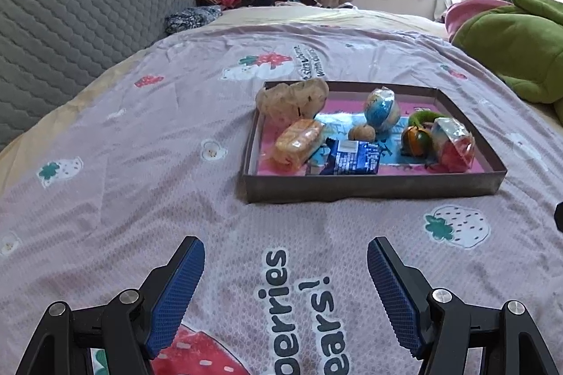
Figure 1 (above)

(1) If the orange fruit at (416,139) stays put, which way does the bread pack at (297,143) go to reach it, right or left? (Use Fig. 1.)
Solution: right
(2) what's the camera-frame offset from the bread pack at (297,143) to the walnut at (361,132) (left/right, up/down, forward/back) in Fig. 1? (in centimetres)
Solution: 7.5 right; 1.5 up; 1.7 forward
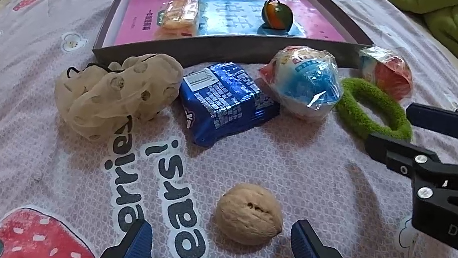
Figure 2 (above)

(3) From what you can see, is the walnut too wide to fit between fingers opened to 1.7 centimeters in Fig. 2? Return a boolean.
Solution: true
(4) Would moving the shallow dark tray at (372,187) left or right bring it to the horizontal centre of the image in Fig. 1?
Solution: left
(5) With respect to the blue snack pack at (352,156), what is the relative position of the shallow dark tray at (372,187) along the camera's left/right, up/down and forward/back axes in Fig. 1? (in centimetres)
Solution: 1.5 right; 3.0 down; 2.3 back
